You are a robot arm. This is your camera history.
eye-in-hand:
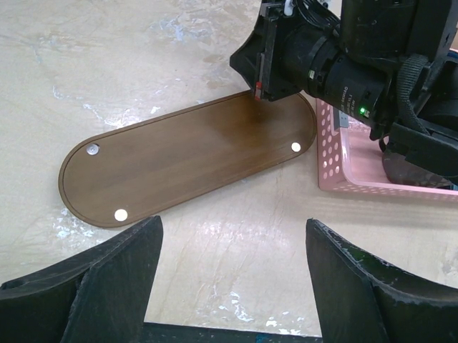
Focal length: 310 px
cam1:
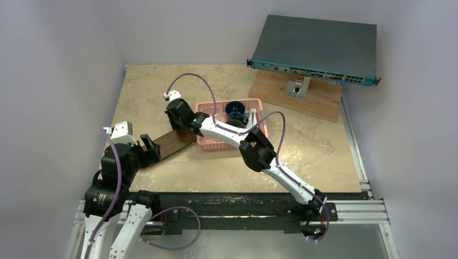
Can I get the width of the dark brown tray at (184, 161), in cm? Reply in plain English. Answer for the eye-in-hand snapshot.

My estimate is 10.2 centimetres.

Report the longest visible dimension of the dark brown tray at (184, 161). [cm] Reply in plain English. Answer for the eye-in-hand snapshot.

I'd put the dark brown tray at (184, 161) at 31.0 centimetres.

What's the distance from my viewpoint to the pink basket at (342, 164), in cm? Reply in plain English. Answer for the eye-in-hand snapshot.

Estimated at 33.7 centimetres.

